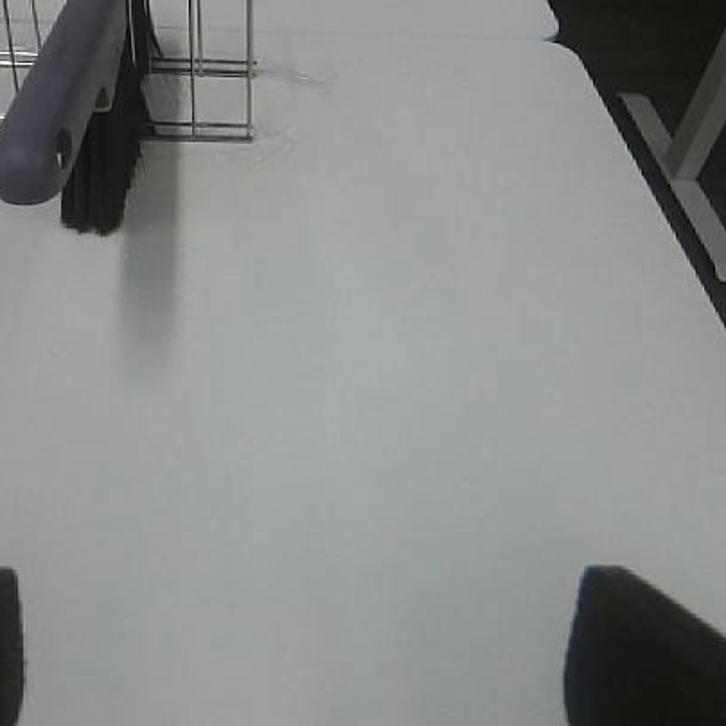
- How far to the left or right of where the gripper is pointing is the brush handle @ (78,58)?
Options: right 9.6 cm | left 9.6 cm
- left 9.6 cm
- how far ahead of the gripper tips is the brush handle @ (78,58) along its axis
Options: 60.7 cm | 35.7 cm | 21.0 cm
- 35.7 cm
